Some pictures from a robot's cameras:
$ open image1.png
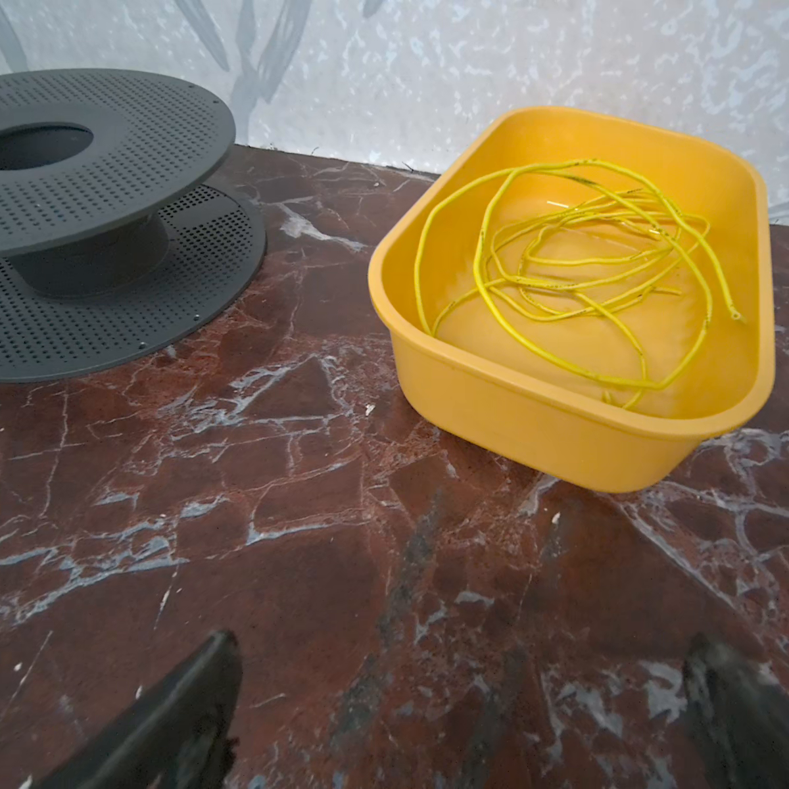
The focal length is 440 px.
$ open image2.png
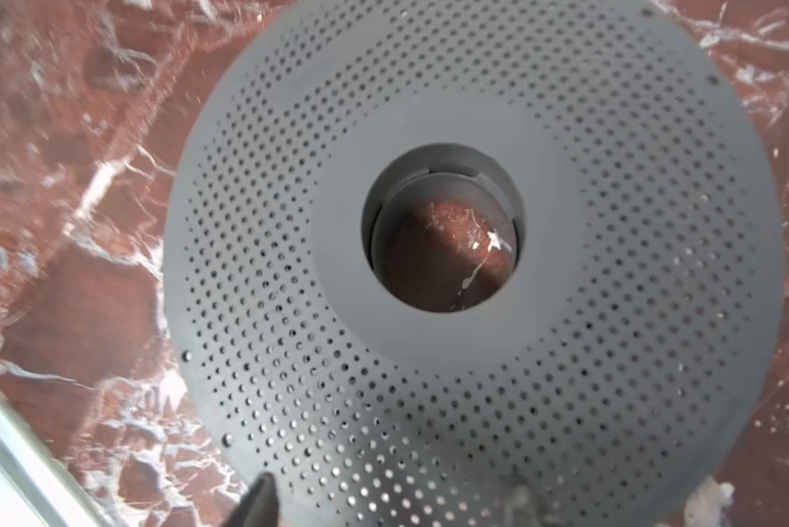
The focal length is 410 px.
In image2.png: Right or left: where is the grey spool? right
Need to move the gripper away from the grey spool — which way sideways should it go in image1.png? right
